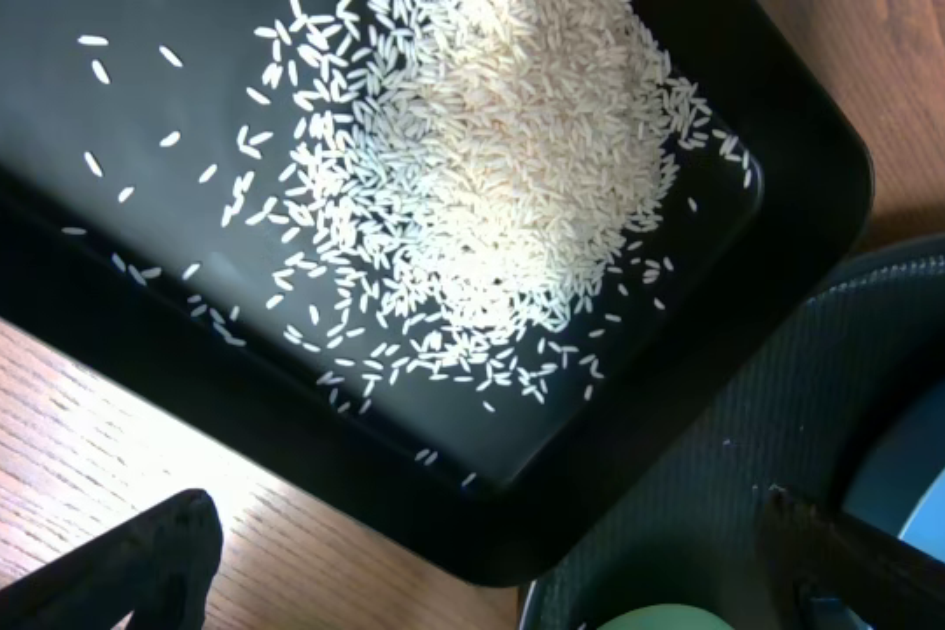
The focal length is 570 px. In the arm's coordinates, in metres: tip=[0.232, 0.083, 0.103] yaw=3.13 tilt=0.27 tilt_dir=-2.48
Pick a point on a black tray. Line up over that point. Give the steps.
Black tray: at (20, 107)
Going straight down, the gripper lands at: (421, 322)
Offset right in the image ≈ -0.111 m
Offset up in the image ≈ 0.069 m
Image right, in the arm's axes = (cos(yaw), sin(yaw)) = (cos(3.13), sin(3.13)) = (-1.000, 0.012)
Image up, in the arm's axes = (-sin(yaw), cos(yaw)) = (-0.012, -1.000)
Move = offset right × image right + offset up × image up = -0.111 × (-1.000, 0.012) + 0.069 × (-0.012, -1.000) = (0.110, -0.070) m
New position = tip + move = (0.232, 0.083) + (0.110, -0.070) = (0.342, 0.013) m
Length of the move = √(0.110² + (-0.070)²) = 0.130 m
Already lined up (within 0.02 m)? 0.130 ≥ 0.02, so no
